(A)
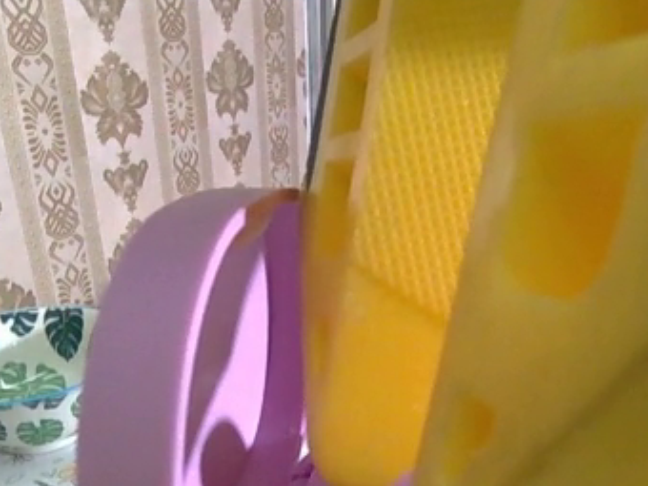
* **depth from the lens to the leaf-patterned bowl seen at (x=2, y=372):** 49 centimetres
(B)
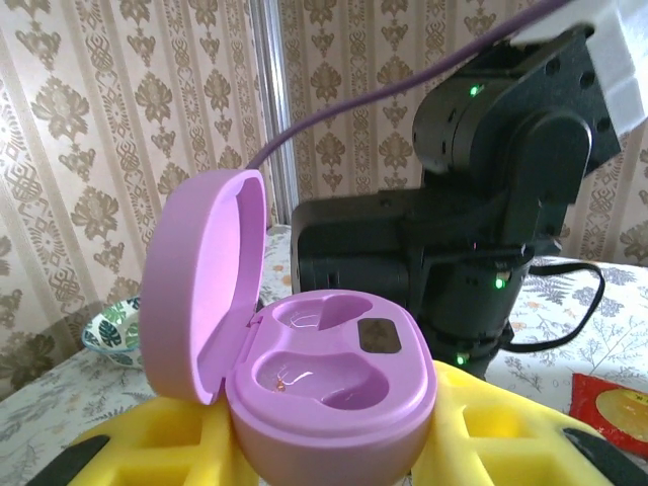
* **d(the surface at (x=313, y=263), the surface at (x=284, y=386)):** 11 centimetres
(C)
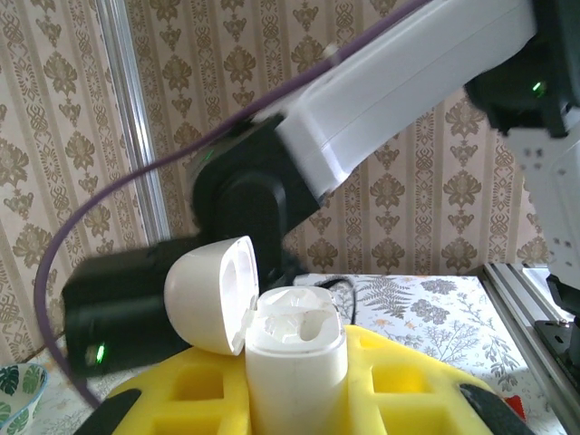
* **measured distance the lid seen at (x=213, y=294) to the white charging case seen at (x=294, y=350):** 2 centimetres
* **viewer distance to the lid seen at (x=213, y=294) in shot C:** 7 centimetres
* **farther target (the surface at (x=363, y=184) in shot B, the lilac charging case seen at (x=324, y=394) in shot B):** The surface at (x=363, y=184) in shot B
